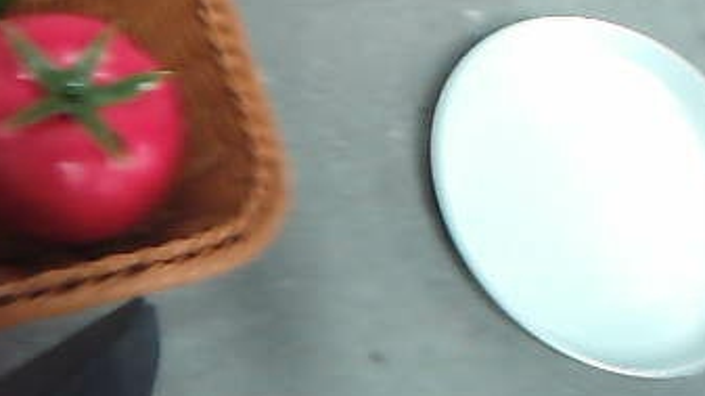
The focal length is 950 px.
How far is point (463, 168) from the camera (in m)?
0.449
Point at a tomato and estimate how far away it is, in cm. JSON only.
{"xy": [63, 126], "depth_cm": 31.5}
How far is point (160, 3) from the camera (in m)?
0.396
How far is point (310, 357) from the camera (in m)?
0.386
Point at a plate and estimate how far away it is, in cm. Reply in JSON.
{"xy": [607, 193], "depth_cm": 47.6}
